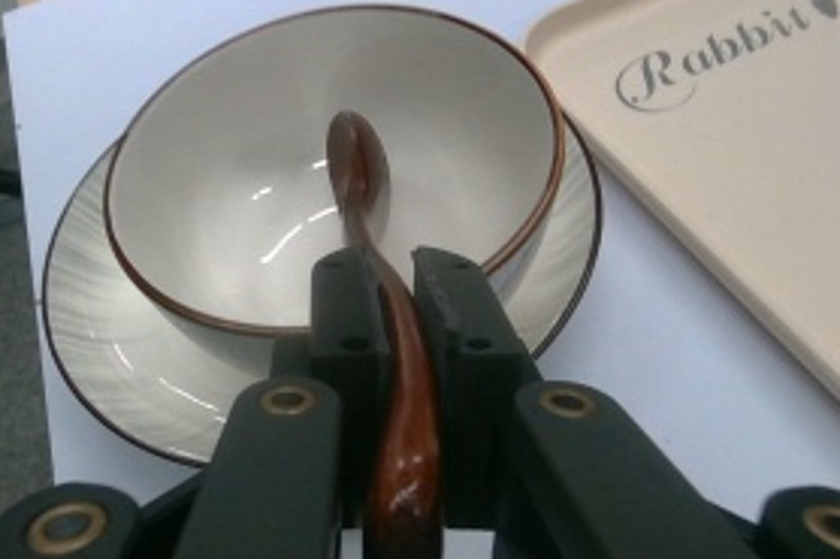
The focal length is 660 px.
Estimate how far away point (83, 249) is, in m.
0.227
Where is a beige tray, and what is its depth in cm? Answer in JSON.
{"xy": [768, 83], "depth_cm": 24.6}
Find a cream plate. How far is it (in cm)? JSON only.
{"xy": [158, 385], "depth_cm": 19.8}
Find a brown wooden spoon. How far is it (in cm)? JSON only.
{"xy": [403, 494], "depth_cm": 8.0}
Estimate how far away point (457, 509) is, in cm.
8.8
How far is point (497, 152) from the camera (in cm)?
18.8
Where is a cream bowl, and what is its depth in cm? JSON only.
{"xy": [222, 213], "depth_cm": 21.5}
